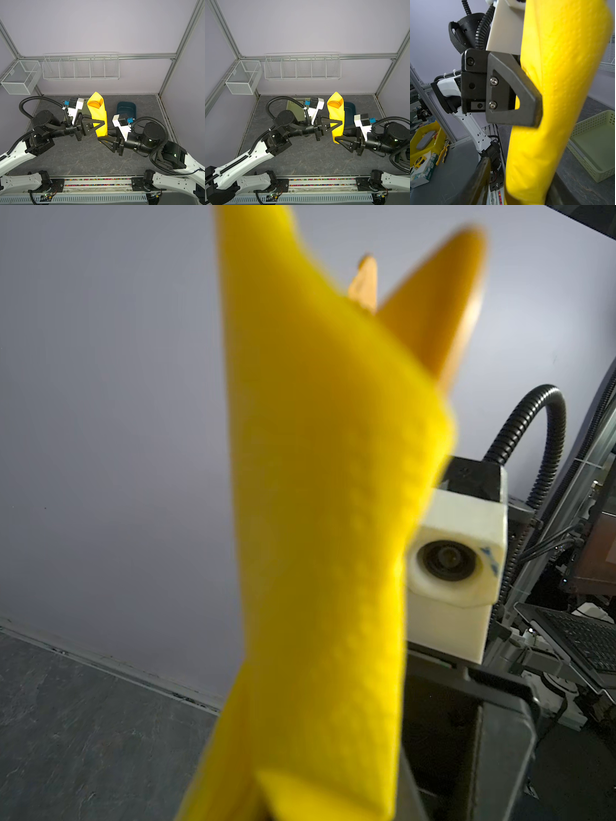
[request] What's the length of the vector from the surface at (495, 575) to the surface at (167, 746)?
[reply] About 637 millimeters
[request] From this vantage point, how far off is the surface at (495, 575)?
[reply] About 127 millimeters
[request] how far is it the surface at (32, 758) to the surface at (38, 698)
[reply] About 98 millimeters
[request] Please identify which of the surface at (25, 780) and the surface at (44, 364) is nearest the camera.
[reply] The surface at (25, 780)
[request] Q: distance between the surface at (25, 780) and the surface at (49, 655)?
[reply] About 214 millimeters
